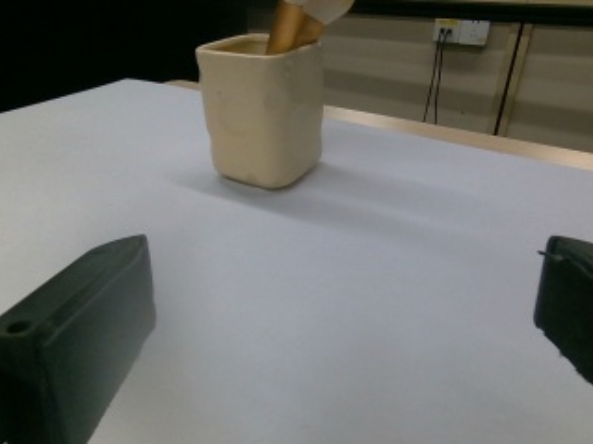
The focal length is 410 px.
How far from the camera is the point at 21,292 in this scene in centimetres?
24.7

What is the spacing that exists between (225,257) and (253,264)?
0.068 feet

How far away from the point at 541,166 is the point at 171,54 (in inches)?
46.57

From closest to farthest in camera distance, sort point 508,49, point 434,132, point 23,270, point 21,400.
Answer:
point 21,400 < point 23,270 < point 434,132 < point 508,49

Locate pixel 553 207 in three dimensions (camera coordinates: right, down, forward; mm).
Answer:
(198, -12, 304)

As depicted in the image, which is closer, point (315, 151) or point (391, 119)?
point (315, 151)

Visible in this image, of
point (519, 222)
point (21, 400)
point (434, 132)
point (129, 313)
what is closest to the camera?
point (21, 400)

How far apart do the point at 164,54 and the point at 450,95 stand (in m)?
0.979

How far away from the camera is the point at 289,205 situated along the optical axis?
12.64 inches

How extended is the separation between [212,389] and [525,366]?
148mm

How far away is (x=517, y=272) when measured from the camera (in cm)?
24.5

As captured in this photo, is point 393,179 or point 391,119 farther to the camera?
point 391,119

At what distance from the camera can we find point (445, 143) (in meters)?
0.414

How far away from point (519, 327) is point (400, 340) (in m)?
0.064

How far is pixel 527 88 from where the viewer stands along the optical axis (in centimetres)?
130.4

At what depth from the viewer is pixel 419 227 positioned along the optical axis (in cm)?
28.8

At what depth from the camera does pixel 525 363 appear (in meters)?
0.191

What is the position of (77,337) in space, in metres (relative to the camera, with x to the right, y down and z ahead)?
(-0.035, 0.019, 0.066)

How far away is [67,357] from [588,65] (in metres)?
1.534

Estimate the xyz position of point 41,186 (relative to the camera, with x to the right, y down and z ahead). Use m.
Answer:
(-0.226, -0.031, 0.363)

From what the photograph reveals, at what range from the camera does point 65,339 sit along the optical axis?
63mm

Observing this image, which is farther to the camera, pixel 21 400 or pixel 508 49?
pixel 508 49

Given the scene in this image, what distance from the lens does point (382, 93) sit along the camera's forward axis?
1562 millimetres
